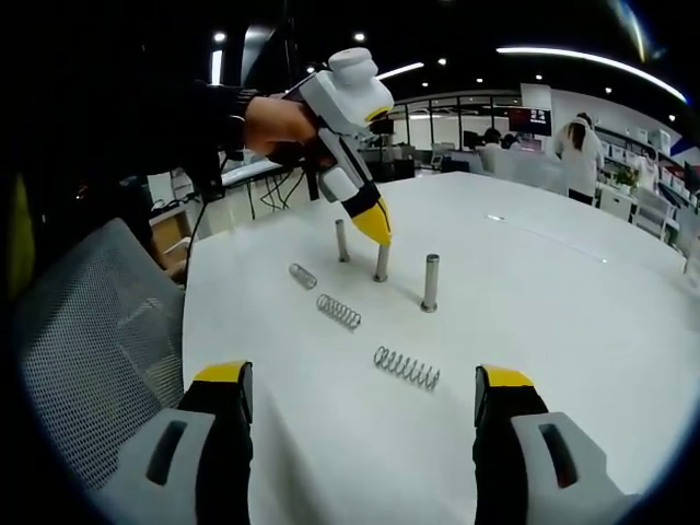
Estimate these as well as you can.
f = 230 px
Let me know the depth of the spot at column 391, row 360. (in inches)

6.9 inches.

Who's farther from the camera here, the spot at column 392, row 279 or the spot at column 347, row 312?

The more distant is the spot at column 392, row 279.

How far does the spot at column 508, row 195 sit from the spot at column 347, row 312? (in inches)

Around 27.2 inches.

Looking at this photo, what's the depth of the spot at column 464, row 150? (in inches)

Maybe 155.0 inches.

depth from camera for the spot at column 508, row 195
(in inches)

Roughly 24.4 inches from the viewpoint.

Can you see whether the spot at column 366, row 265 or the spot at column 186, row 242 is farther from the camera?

the spot at column 186, row 242

